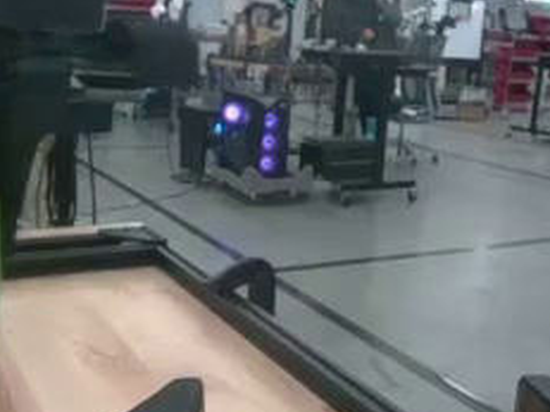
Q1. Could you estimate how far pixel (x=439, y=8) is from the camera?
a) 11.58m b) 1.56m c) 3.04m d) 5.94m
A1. d) 5.94m

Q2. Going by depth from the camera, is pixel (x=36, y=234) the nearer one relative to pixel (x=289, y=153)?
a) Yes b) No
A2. a) Yes

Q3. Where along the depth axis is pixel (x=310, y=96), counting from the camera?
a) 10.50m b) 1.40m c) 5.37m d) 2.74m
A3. c) 5.37m

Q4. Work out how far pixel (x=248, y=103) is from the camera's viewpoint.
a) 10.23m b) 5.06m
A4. b) 5.06m

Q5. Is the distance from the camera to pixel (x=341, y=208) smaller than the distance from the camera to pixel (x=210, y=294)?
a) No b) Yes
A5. a) No

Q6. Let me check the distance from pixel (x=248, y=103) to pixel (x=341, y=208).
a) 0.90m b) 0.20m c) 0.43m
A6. a) 0.90m

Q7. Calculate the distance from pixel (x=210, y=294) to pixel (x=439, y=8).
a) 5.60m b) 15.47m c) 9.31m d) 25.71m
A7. a) 5.60m

